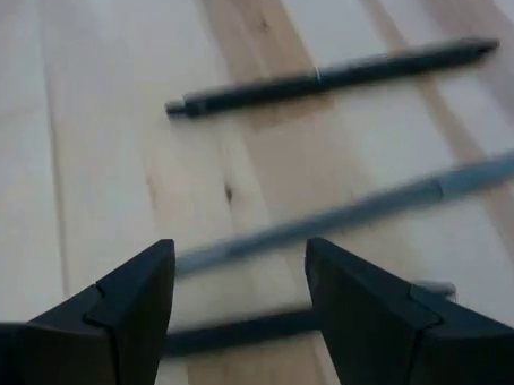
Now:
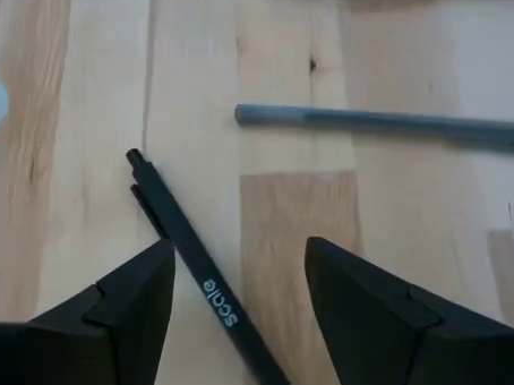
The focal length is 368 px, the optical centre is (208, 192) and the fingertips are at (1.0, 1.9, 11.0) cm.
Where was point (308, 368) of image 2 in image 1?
out of view
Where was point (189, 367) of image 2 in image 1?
out of view
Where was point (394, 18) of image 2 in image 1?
[297, 128]
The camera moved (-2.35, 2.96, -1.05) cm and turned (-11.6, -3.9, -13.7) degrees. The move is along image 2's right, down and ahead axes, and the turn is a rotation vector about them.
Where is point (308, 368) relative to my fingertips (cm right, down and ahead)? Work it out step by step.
Same point in image 1: out of view, so can't triangulate
Estimated depth ≈ 13.2 cm
Right of the camera = (x − centre x) × depth ÷ focal length = (308 − 208) × 13.2 ÷ 368 = 3.6 cm
Down from the camera = (y − centre y) × depth ÷ focal length = (368 − 192) × 13.2 ÷ 368 = 6.3 cm
From the fingertips = (right, down, depth) − fingertips = (3.6, 6.3, 13.2) − (1.0, 1.9, 11.0) = (2.6, 4.4, 2.2) cm
Between the fingers? no
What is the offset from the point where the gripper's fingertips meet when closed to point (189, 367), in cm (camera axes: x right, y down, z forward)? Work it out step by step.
Same point in image 1: out of view, so can't triangulate
Estimated depth ≈ 13.9 cm
Right of the camera = (x − centre x) × depth ÷ focal length = (189 − 208) × 13.9 ÷ 368 = -0.7 cm
Down from the camera = (y − centre y) × depth ÷ focal length = (367 − 192) × 13.9 ÷ 368 = 6.6 cm
From the fingertips = (right, down, depth) − fingertips = (-0.7, 6.6, 13.9) − (1.0, 1.9, 11.0) = (-1.7, 4.7, 2.9) cm
Between the fingers? no
